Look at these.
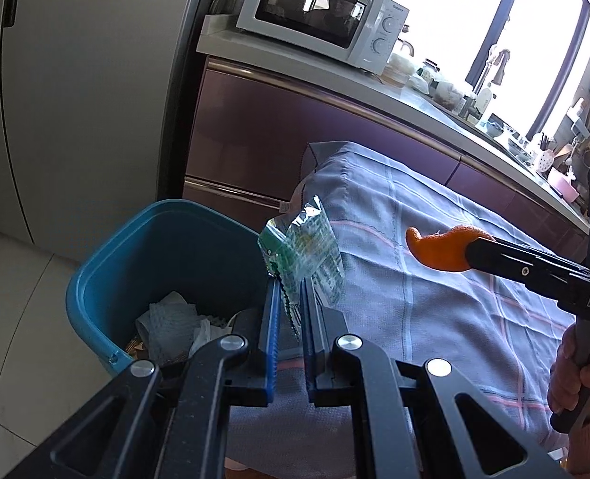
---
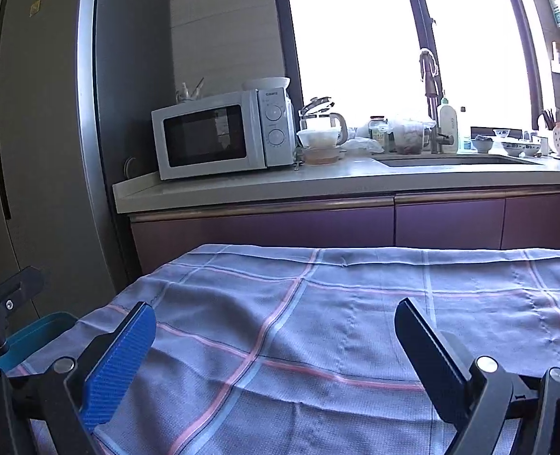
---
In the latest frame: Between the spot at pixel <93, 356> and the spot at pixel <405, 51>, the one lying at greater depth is the spot at pixel <405, 51>.
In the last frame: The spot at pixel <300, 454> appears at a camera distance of 15.6 centimetres.
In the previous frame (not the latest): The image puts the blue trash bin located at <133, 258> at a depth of 29.6 centimetres.
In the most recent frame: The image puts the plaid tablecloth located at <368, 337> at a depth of 27.1 centimetres.
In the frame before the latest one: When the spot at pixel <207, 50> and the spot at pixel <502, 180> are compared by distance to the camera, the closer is the spot at pixel <207, 50>.
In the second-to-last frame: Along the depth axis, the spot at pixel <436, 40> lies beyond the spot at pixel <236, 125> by 38.3 centimetres.
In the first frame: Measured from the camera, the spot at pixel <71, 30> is 33.7 centimetres away.
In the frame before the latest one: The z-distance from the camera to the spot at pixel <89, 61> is 39.8 centimetres.
